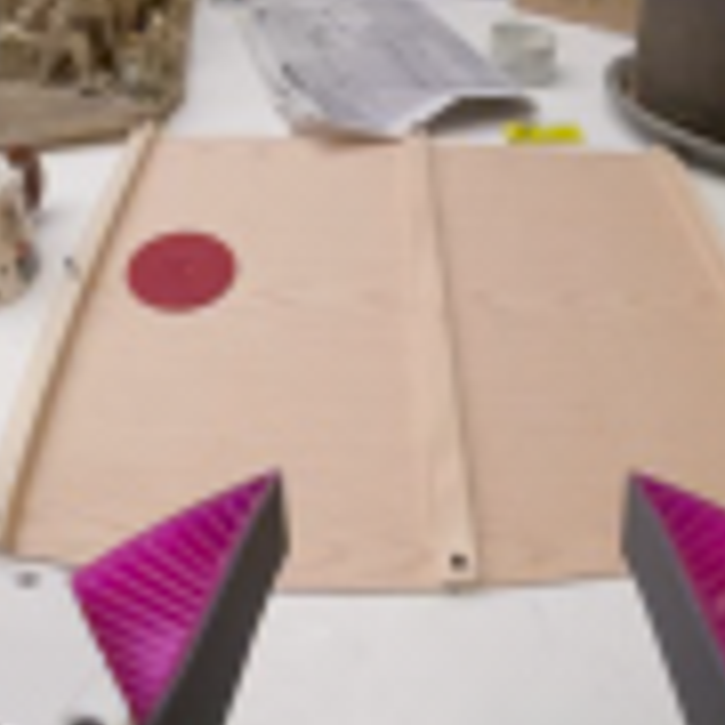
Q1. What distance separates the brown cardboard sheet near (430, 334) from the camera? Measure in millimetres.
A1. 496 millimetres, roughly.

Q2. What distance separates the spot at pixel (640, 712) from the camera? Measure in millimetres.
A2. 331 millimetres, roughly.

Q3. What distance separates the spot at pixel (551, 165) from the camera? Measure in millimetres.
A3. 671 millimetres, roughly.

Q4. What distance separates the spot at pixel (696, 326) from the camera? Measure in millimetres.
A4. 524 millimetres, roughly.

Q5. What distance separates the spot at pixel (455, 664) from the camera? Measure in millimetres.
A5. 358 millimetres, roughly.

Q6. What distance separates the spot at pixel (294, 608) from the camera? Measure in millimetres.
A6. 380 millimetres, roughly.

